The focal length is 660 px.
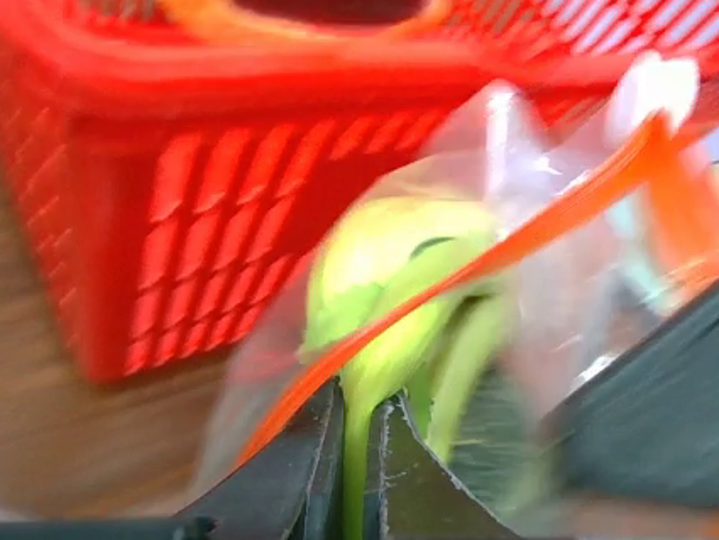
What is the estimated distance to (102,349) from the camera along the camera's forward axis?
0.29 meters

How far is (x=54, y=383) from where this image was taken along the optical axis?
33.6 cm

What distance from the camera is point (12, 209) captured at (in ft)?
1.26

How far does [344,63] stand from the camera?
0.17 metres

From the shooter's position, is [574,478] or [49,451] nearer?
[574,478]

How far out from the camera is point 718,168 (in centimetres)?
54.2

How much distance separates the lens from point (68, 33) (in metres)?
0.14

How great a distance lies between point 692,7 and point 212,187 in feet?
1.26

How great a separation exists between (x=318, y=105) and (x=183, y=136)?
3.7 centimetres

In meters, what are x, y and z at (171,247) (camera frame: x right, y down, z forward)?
(-0.066, -0.008, 0.239)

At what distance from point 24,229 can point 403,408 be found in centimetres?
32.6

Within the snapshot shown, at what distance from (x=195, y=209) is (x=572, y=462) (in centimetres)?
16.6

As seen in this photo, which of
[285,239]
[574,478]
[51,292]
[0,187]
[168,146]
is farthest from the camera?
[0,187]

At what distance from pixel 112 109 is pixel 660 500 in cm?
13.1

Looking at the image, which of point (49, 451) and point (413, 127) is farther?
point (49, 451)

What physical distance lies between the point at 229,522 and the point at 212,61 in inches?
4.28

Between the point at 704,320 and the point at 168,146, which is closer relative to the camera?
the point at 704,320

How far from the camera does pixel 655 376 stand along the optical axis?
87 millimetres

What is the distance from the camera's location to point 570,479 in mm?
85

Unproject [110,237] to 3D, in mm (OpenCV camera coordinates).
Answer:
(-79, -10, 216)

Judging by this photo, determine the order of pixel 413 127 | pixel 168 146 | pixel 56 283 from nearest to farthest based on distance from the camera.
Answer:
pixel 168 146 < pixel 413 127 < pixel 56 283

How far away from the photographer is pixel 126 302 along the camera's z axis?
0.858 feet

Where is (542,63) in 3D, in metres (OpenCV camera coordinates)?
(0.059, -0.067, 0.213)
